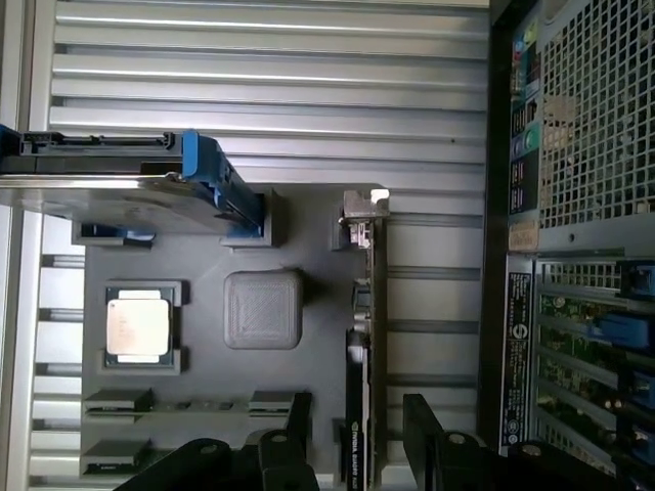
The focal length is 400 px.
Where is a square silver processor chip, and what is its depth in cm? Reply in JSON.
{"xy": [137, 321], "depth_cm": 27.3}
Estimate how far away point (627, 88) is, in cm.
17.2
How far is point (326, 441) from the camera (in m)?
0.287
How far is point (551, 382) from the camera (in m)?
0.267
